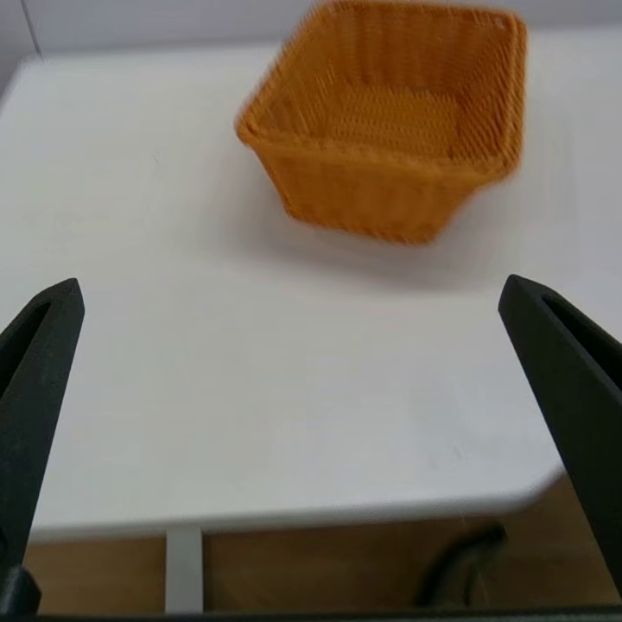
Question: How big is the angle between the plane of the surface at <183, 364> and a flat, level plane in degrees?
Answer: 0 degrees

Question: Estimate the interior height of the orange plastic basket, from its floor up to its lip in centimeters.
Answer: 9.0 cm

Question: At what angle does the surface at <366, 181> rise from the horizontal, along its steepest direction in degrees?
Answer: 69 degrees

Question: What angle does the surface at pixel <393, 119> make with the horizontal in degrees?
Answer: 3 degrees

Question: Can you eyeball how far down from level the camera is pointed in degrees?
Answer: 48 degrees

